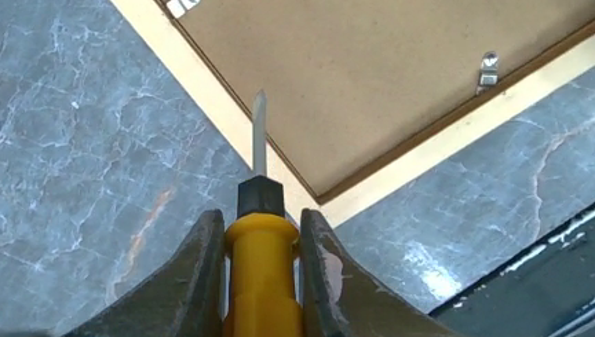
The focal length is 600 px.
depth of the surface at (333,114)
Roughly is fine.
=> about 29 cm
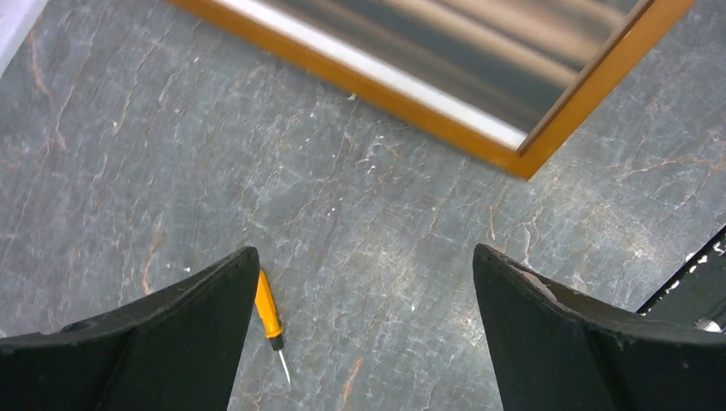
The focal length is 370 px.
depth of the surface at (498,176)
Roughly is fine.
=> about 36 cm
